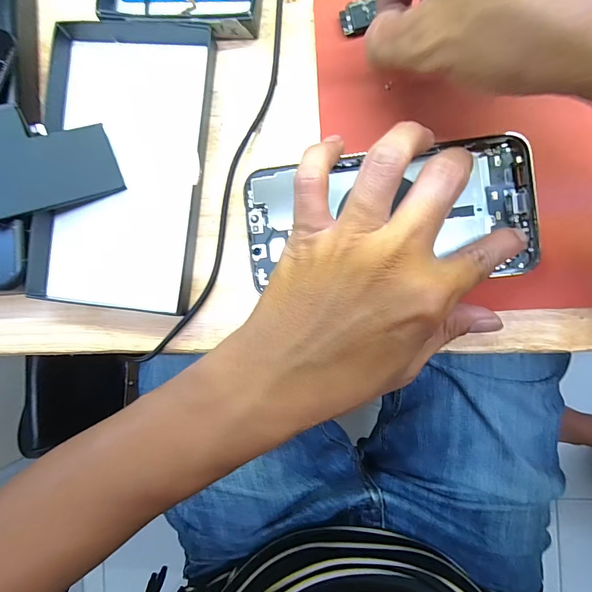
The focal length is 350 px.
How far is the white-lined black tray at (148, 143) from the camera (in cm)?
21.7
